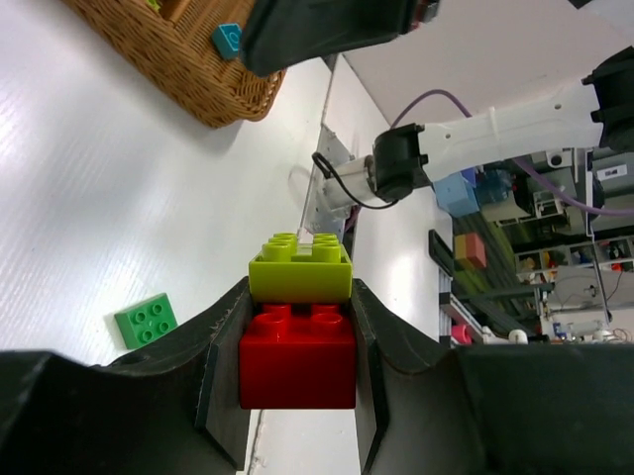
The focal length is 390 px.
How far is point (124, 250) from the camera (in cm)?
32.8
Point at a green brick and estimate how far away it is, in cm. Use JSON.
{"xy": [144, 322], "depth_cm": 31.1}
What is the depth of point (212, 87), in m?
0.37
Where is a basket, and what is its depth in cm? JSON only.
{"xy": [165, 42], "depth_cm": 33.6}
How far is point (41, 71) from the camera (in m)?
0.30
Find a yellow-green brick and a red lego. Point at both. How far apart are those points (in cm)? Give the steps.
Yellow-green brick: at (291, 272), depth ≈ 12.1 cm
Red lego: at (298, 356), depth ≈ 10.3 cm
Offset in the image plane ≈ 2.1 cm
Depth offset = 12.1 - 10.3 = 1.8 cm
Distance = √(offset in the image plane² + depth offset²) = √(2.1² + 1.8²) = 2.8 cm
